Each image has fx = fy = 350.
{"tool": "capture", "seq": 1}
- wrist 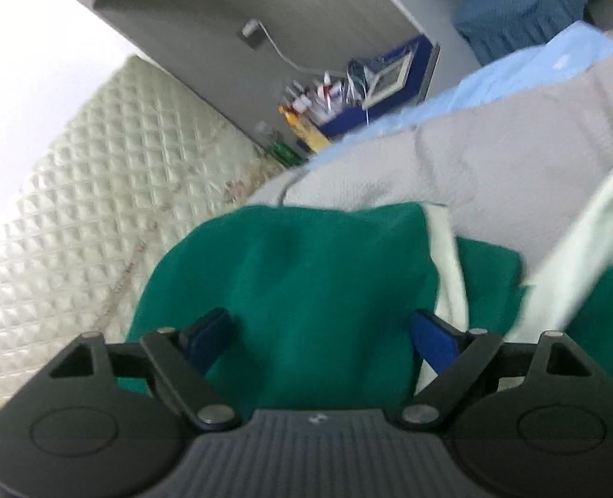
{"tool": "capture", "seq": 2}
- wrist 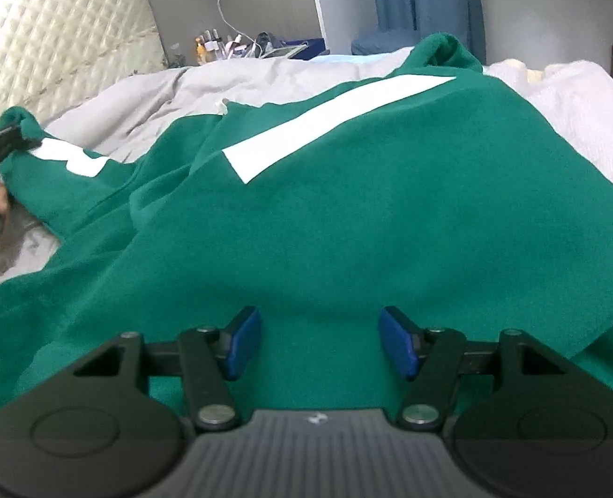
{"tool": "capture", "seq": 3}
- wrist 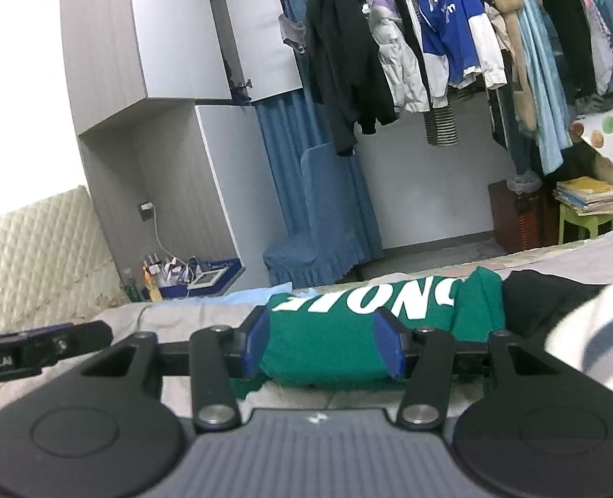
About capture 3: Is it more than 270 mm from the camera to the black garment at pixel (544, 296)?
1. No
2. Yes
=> 2
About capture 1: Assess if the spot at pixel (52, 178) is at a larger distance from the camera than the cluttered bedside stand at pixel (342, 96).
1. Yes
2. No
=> 2
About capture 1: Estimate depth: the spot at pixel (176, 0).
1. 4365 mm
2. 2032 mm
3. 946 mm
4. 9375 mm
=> 3
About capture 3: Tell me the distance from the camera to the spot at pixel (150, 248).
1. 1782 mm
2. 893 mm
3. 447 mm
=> 1
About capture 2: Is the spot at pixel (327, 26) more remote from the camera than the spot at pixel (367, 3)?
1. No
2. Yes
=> 1
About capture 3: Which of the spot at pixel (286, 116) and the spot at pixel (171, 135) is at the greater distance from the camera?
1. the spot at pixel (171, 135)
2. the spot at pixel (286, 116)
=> 2
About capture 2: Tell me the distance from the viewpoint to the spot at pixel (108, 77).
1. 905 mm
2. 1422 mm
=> 1
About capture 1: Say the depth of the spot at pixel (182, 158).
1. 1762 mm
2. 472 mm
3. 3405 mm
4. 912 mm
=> 4
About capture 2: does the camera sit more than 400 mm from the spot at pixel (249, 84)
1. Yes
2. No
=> 1
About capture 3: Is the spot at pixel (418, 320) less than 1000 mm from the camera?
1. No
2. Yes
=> 2
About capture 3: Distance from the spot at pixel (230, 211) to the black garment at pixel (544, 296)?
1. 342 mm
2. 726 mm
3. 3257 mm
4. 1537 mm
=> 4
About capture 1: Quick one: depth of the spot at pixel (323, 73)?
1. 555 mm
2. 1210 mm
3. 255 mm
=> 2
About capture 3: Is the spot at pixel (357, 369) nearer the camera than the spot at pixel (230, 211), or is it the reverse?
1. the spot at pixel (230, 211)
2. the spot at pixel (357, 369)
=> 2
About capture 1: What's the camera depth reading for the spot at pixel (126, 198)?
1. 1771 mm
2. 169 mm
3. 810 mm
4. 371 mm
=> 3
